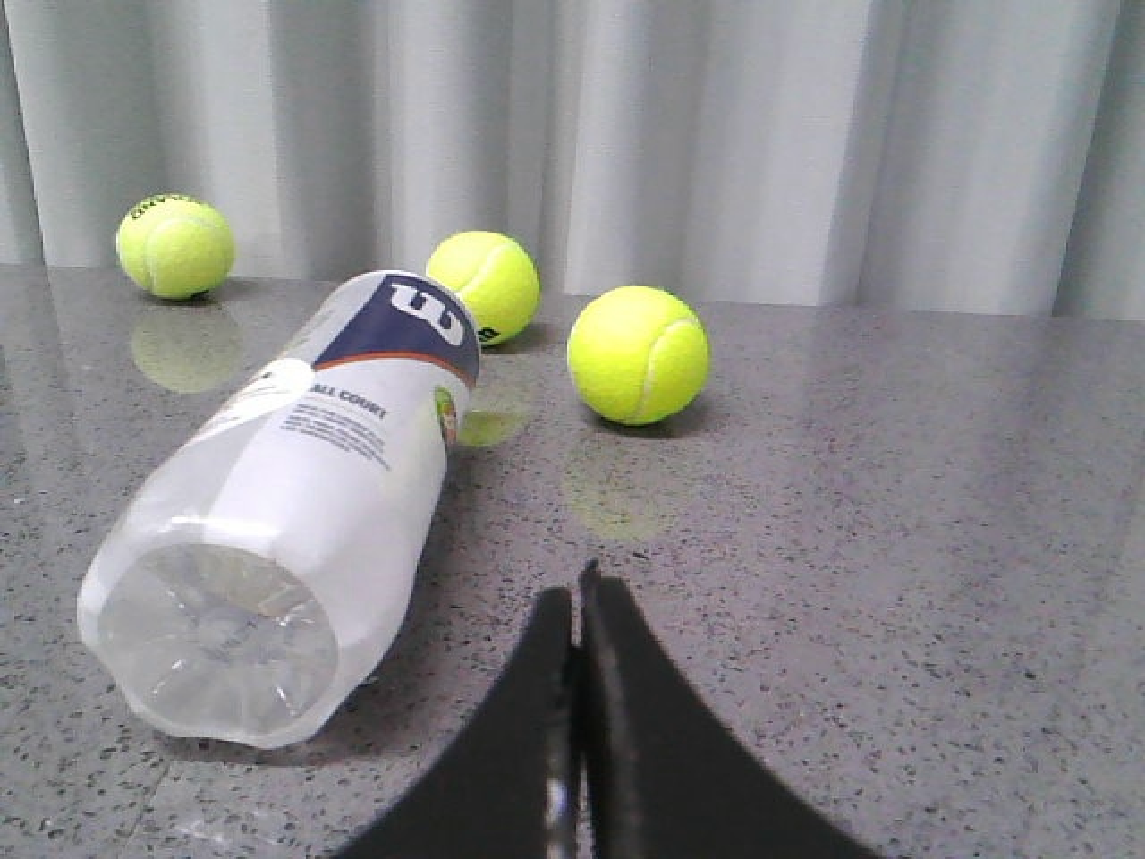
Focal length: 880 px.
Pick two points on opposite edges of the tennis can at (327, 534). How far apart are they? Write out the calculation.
Physical size ≈ 7.4 cm
Edge pixels: (206, 422), (407, 608)
Size in pixels = √((407 − 206)² + (608 − 422)²) = 274 px
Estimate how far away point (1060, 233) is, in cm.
64.8
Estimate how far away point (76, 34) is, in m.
0.587
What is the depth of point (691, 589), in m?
0.298
